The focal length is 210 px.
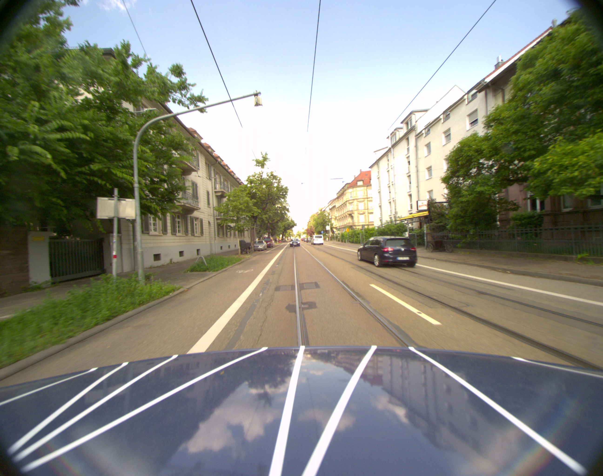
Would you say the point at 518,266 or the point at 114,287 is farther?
the point at 518,266

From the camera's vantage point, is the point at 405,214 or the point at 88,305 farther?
the point at 405,214

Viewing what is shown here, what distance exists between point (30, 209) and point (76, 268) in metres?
6.57

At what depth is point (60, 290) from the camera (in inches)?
309

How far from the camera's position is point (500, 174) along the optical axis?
9712 mm

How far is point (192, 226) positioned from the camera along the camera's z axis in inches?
738

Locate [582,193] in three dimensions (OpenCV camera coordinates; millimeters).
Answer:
(8269, -1390, 6260)

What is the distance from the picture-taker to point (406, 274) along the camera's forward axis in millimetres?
8837

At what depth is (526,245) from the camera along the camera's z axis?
12.3m

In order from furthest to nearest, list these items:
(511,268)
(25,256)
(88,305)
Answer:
1. (511,268)
2. (25,256)
3. (88,305)

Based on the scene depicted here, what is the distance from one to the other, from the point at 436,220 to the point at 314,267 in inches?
453

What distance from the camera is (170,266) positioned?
14.5 m

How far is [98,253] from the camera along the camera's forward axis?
35.2 feet

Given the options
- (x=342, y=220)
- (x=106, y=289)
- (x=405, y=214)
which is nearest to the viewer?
(x=106, y=289)

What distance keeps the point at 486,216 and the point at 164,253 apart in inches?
826

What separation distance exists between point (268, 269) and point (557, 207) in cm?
1703

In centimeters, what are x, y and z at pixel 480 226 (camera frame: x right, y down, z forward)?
(1093, -85, 1305)

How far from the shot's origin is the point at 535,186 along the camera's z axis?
8036 millimetres

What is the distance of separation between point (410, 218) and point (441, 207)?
9.53 metres

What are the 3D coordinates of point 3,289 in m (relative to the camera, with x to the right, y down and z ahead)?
(-9.11, 1.50, 6.44)

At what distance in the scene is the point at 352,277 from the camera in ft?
28.3

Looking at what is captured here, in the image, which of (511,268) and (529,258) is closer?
(511,268)

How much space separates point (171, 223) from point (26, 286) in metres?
8.91
